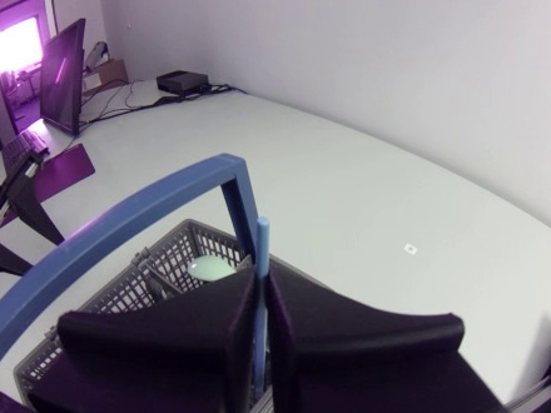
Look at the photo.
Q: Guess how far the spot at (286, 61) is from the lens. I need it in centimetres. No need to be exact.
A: 72 centimeters
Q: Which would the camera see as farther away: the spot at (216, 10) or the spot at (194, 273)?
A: The spot at (216, 10)
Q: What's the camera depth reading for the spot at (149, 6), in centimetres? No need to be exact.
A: 111 centimeters
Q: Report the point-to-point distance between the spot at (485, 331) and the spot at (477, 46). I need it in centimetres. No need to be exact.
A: 46 centimeters
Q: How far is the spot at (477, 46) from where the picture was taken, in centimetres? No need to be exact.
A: 35 centimeters
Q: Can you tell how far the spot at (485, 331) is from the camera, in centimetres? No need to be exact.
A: 25 centimeters
